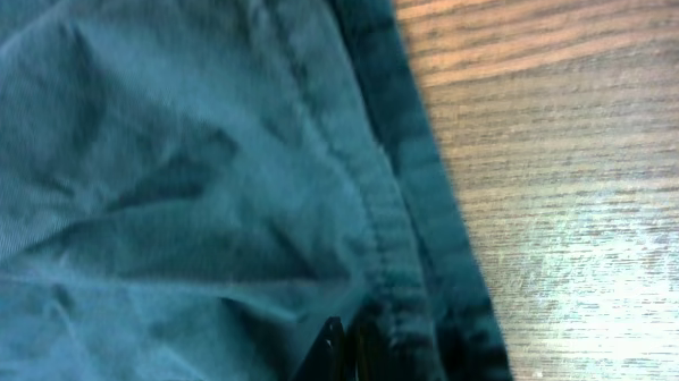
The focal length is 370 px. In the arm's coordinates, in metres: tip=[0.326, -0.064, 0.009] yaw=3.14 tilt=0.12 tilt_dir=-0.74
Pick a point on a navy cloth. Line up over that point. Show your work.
Navy cloth: pixel (227, 211)
Going straight down, the gripper lands at: (361, 295)
Gap right in the picture ≈ -0.041 m
Gap up in the picture ≈ 0.024 m
Picture right, in the arm's axes = (cos(yaw), sin(yaw)) = (cos(3.14), sin(3.14)) = (-1.000, 0.002)
Picture up, in the arm's axes = (-sin(yaw), cos(yaw)) = (-0.002, -1.000)
Move = gap right * picture right + gap up * picture up = -0.041 * (-1.000, 0.002) + 0.024 * (-0.002, -1.000) = (0.041, -0.024) m
Target = tip + move = (0.326, -0.064) + (0.041, -0.024) = (0.367, -0.088) m
Distance to move = sqrt(0.041^2 + (-0.024)^2) = 0.048 m
Lined up to begin with (within 0.02 m)? 0.048 >= 0.02, so no
